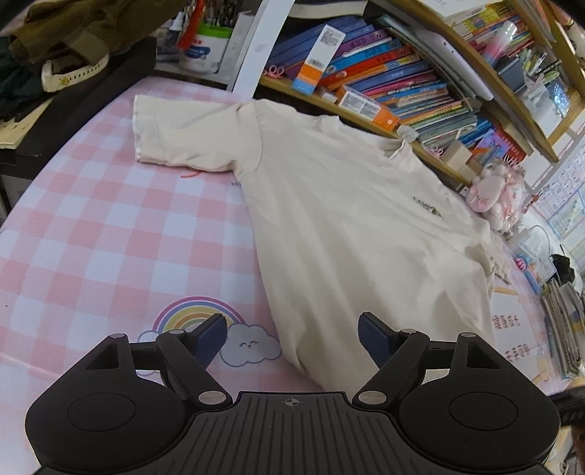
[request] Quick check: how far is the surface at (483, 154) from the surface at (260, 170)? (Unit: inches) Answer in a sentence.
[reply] Measured point to point, the surface at (483, 154) and the surface at (260, 170) are 27.3 inches apart.
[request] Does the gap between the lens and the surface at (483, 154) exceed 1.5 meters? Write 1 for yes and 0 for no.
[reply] 0
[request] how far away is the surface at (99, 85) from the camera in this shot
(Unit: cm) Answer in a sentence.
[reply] The surface at (99, 85) has a depth from the camera of 24.7 centimeters.
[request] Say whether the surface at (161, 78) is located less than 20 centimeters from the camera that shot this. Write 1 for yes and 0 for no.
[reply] 0
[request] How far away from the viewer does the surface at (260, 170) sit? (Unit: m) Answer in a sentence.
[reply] From the lens, the surface at (260, 170) is about 0.302 meters away.
